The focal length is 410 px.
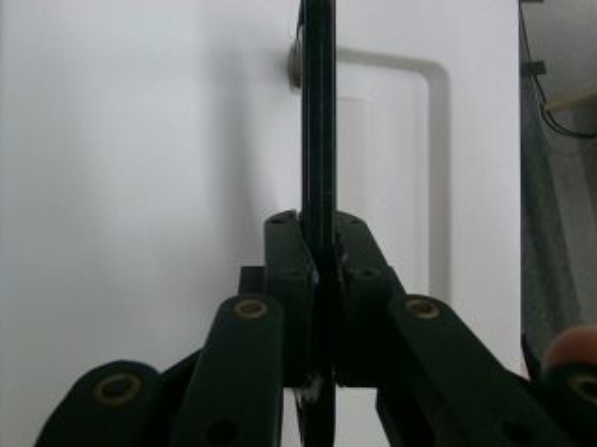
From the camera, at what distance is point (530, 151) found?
1350 mm

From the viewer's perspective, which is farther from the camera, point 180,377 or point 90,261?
point 90,261

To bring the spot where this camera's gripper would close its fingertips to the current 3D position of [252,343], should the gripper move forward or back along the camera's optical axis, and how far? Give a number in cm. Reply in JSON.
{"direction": "back", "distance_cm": 5.0}

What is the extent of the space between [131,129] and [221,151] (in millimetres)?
36

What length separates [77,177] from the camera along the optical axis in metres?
0.146

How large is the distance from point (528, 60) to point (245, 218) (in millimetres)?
1536

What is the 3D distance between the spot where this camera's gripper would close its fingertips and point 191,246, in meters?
0.069

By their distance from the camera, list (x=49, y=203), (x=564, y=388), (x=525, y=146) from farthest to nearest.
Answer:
1. (x=525, y=146)
2. (x=49, y=203)
3. (x=564, y=388)

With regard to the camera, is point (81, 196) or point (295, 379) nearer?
point (295, 379)

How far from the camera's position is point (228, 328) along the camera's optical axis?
0.217ft

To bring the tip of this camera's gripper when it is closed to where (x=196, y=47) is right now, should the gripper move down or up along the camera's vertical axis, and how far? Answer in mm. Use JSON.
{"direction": "up", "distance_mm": 78}

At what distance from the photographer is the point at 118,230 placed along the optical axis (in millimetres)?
154

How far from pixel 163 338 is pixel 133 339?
0.011 meters

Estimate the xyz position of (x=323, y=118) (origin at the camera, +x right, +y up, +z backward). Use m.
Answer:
(0.005, 0.023, -0.089)

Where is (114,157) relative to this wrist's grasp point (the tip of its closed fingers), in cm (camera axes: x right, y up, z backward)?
(-7.4, 3.2, -4.0)

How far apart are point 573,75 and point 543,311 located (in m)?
0.832

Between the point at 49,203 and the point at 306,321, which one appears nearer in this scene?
the point at 306,321

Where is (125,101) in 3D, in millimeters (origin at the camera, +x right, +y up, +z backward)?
(-67, 47, -154)

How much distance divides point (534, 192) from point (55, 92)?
1478 mm

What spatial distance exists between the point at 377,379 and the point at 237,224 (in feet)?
0.334

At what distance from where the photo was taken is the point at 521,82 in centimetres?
135.3

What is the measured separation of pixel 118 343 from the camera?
0.510 ft

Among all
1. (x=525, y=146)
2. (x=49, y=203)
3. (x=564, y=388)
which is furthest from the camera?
(x=525, y=146)

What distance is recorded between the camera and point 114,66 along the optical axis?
0.496ft

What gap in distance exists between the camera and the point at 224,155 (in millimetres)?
167

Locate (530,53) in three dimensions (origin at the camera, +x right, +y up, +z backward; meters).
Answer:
(0.771, 0.569, -1.379)

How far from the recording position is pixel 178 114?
16.1 centimetres
